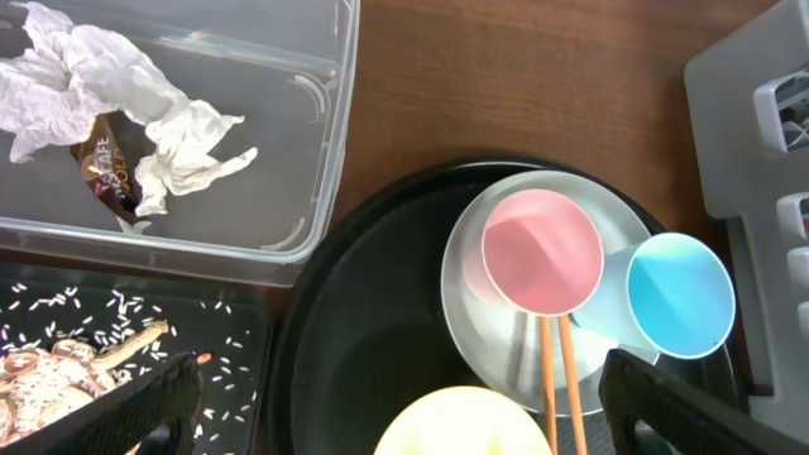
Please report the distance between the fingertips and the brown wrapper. approximately 28.3 cm
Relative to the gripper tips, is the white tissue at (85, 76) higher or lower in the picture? higher
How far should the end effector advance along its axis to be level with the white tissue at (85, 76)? approximately 21.9 cm
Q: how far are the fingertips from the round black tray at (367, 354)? approximately 21.7 cm
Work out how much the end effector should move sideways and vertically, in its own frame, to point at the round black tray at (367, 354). 2.7 cm left and 14.4 cm down
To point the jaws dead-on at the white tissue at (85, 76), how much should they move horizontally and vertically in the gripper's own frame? 21.5 cm left and 4.4 cm up
